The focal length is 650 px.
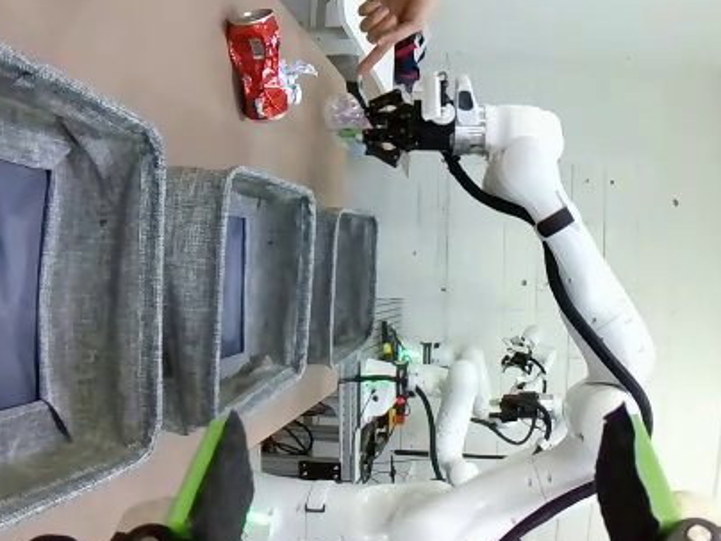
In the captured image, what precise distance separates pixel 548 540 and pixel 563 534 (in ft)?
0.275

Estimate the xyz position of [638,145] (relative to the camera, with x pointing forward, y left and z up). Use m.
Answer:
(3.258, -1.507, 0.679)

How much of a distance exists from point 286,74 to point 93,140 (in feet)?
1.530

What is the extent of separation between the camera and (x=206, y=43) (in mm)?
631

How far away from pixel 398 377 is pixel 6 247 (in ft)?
5.829

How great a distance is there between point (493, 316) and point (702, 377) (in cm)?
123.1

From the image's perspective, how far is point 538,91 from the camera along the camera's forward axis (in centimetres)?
336.9

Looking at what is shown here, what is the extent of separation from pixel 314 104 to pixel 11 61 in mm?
790

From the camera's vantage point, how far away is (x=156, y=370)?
417 millimetres

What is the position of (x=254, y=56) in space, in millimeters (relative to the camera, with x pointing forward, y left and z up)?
(692, 120, 239)

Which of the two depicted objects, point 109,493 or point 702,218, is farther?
point 702,218

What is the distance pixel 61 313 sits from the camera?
416 mm

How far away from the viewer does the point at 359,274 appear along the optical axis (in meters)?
1.127

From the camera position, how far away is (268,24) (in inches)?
26.66

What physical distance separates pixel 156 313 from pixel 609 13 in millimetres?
2924

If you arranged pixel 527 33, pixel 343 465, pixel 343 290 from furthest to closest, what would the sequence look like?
pixel 527 33 → pixel 343 465 → pixel 343 290

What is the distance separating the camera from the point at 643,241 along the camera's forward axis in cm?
325.3

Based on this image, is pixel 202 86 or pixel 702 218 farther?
pixel 702 218

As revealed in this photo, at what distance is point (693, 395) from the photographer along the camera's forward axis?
3185 millimetres

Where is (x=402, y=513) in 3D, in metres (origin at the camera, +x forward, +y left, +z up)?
(0.947, -0.062, -0.373)

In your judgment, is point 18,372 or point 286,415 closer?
point 18,372

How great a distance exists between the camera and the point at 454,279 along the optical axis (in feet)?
11.291

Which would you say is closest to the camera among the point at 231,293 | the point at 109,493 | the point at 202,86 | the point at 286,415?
the point at 109,493
